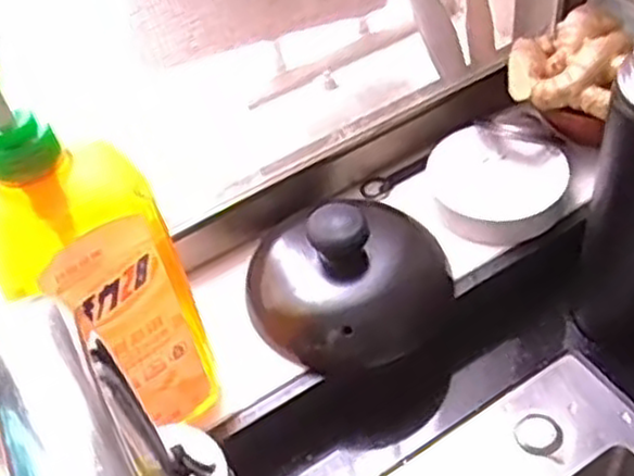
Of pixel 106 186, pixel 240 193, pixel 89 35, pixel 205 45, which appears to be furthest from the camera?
pixel 89 35

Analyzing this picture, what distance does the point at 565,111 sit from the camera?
2.071 ft

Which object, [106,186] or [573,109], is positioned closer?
[106,186]

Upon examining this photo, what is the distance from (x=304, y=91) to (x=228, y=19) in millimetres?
323

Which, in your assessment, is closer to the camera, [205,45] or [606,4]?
[205,45]

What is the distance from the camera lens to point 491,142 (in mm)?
646

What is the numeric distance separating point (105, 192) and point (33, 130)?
5.1cm

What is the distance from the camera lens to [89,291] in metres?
0.41

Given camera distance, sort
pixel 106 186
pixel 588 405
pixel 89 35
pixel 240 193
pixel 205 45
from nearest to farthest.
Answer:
pixel 106 186 → pixel 205 45 → pixel 588 405 → pixel 240 193 → pixel 89 35

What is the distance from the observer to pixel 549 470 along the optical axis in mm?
539

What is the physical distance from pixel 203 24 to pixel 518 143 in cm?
26.8

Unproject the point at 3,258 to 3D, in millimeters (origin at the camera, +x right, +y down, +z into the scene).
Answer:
(-157, 10, 407)

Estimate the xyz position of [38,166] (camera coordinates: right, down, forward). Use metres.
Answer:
(-0.134, -0.034, 0.393)

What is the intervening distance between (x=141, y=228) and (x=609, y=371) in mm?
355

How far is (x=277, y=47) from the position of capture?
81.6 centimetres

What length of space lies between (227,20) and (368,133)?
0.563 ft

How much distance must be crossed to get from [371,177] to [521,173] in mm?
122

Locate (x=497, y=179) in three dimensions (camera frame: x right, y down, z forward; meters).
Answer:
(0.141, -0.045, 0.622)

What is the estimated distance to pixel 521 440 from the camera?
0.56 m

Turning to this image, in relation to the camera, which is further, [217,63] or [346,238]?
[217,63]

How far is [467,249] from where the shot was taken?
597 millimetres

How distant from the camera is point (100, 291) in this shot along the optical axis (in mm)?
425

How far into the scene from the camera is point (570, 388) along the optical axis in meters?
0.57
